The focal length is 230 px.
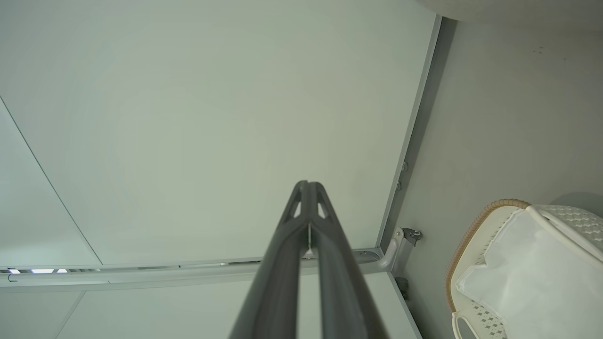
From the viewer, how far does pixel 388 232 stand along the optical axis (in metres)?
1.039

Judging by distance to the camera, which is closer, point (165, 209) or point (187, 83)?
point (187, 83)

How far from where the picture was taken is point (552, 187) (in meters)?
0.397

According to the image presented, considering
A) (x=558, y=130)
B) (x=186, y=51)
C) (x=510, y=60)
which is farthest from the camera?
(x=186, y=51)

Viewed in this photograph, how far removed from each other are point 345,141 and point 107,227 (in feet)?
2.984

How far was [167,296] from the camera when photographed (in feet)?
2.642

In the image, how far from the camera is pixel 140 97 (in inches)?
24.27

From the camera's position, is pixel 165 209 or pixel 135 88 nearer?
pixel 135 88

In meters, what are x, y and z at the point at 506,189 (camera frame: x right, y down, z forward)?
(0.449, 0.044, 0.489)

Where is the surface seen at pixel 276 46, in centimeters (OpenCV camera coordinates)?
(-6.2, -31.4, 58.8)

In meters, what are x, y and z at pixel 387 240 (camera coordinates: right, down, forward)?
(0.389, 0.322, 1.028)

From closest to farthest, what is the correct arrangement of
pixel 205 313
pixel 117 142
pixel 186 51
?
pixel 186 51, pixel 117 142, pixel 205 313

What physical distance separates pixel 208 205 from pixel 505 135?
86.1cm

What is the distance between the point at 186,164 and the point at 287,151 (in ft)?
1.050

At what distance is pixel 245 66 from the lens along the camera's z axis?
60.5cm

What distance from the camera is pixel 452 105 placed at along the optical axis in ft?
2.117

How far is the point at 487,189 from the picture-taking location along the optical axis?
537 mm

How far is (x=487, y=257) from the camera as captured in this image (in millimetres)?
424

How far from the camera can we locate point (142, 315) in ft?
2.456

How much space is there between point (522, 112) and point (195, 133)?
79.7 cm

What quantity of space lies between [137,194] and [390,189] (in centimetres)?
88.8

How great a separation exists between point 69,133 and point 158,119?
0.882 ft

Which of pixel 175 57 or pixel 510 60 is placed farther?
pixel 175 57
